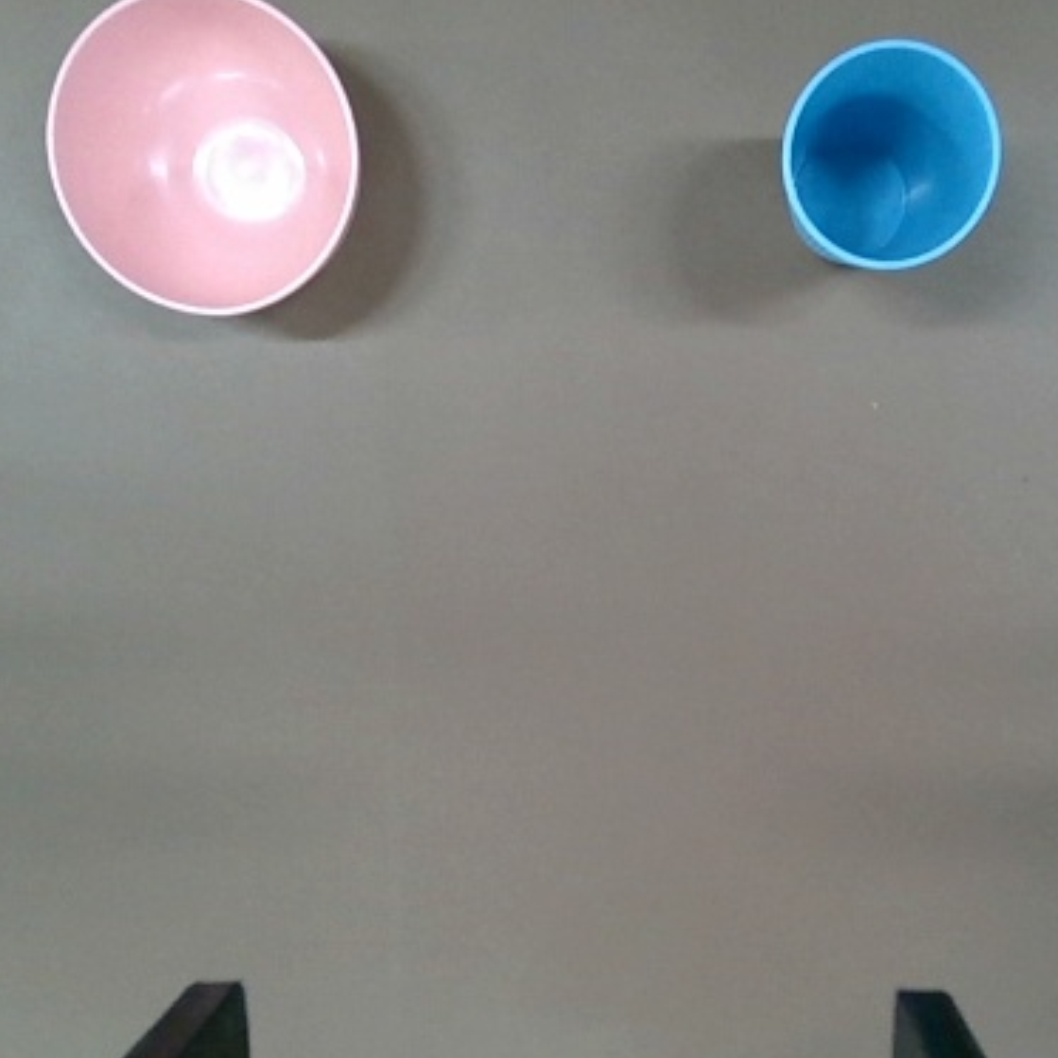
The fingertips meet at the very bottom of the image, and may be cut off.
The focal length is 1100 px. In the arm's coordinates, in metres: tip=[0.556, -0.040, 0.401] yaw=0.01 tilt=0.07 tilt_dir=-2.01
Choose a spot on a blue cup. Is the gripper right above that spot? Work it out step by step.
Blue cup: at (894, 126)
Going straight down, the gripper lands at: (647, 593)
Offset right in the image: about 0.111 m
Offset up in the image: about 0.213 m
Image right, in the arm's axes = (cos(yaw), sin(yaw)) = (cos(0.01), sin(0.01)) = (1.000, 0.010)
Image up, in the arm's axes = (-sin(yaw), cos(yaw)) = (-0.010, 1.000)
Move = offset right * image right + offset up * image up = 0.111 * (1.000, 0.010) + 0.213 * (-0.010, 1.000) = (0.109, 0.214) m
Goal = tip + move = (0.556, -0.040) + (0.109, 0.214) = (0.665, 0.174) m
Distance to move = sqrt(0.109^2 + 0.214^2) = 0.240 m
Lined up (within 0.02 m)? 0.240 >= 0.02, so no
